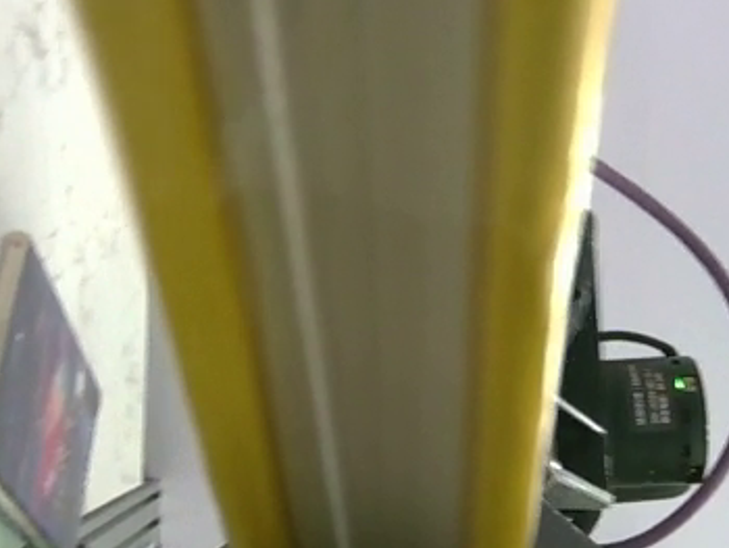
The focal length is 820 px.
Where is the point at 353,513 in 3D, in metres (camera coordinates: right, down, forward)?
(-0.001, 0.019, 0.062)

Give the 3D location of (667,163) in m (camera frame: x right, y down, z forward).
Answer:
(0.327, -0.119, 0.867)

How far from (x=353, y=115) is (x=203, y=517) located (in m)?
0.912

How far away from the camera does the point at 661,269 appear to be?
858 millimetres

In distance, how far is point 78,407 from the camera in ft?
2.067

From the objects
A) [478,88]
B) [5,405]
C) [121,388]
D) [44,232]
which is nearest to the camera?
[478,88]

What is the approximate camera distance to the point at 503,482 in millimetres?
62

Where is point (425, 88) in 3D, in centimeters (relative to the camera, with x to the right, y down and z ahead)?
(0.4, -1.1, 5.1)

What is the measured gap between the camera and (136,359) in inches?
32.74

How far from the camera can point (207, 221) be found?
2.17 inches

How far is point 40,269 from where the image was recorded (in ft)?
1.787

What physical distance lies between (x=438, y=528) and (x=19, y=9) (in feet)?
2.052

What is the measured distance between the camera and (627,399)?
329 mm

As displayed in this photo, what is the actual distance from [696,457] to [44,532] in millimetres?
437

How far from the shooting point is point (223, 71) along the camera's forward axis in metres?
0.051

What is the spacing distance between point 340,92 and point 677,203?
884 millimetres

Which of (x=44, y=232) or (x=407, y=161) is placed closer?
(x=407, y=161)

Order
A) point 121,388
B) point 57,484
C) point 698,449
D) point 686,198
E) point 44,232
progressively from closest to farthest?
point 698,449, point 57,484, point 44,232, point 121,388, point 686,198

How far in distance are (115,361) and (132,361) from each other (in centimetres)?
4.3

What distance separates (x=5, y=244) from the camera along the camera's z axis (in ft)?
1.726

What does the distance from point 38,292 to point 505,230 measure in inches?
20.85

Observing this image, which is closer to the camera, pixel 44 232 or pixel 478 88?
pixel 478 88

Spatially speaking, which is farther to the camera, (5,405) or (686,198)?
(686,198)
